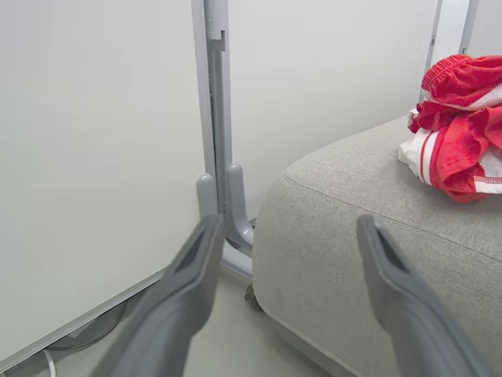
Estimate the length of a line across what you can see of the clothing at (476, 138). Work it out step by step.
Physical span: about 16.5 cm
Edge pixels: (460, 203), (498, 55)
Apparent span = sqrt((498 - 460)^2 + (203 - 55)^2) = 153 px
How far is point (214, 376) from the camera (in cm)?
57.2
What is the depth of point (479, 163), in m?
0.342
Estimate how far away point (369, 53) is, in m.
1.057
